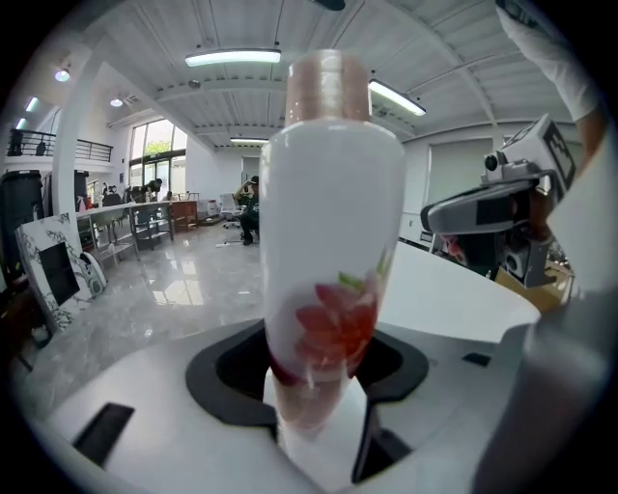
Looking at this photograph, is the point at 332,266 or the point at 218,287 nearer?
the point at 332,266

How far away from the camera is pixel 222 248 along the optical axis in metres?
2.287

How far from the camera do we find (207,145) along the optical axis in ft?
12.936

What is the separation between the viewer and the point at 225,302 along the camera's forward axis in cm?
111.4

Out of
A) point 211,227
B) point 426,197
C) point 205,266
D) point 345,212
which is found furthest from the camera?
point 211,227

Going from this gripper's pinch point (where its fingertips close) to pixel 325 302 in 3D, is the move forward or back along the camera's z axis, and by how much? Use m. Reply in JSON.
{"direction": "back", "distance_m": 0.059}

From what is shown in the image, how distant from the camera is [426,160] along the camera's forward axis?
9.407 feet

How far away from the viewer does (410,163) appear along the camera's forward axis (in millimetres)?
3309

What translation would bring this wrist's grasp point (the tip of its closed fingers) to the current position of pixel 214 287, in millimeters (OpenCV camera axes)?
(-936, 349, 1172)

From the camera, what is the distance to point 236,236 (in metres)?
3.038

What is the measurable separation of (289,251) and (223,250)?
2551 mm

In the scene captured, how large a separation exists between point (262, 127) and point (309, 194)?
523.0 cm

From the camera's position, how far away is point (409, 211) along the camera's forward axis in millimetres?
3598

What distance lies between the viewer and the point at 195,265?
1596 mm

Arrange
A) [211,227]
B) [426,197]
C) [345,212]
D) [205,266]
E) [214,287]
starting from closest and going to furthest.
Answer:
[345,212] < [214,287] < [205,266] < [426,197] < [211,227]

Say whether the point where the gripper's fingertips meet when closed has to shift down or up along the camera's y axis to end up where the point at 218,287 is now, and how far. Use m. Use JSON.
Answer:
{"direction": "down", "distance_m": 0.348}

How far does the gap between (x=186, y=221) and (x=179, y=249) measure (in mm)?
1786

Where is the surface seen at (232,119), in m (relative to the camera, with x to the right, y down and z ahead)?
(-2.080, -3.513, 2.960)

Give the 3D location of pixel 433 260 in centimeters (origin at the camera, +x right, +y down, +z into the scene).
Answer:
(60.2, 6.4, 57.5)

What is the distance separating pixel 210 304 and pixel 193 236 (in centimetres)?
251.9

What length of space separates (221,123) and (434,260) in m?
5.377

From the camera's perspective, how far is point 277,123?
3.380m

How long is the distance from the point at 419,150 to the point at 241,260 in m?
4.962

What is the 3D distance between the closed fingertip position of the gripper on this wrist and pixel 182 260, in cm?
234.7

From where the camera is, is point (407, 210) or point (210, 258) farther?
point (407, 210)

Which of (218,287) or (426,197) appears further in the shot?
(426,197)

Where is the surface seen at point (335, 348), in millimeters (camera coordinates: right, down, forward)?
(12, 44, 55)
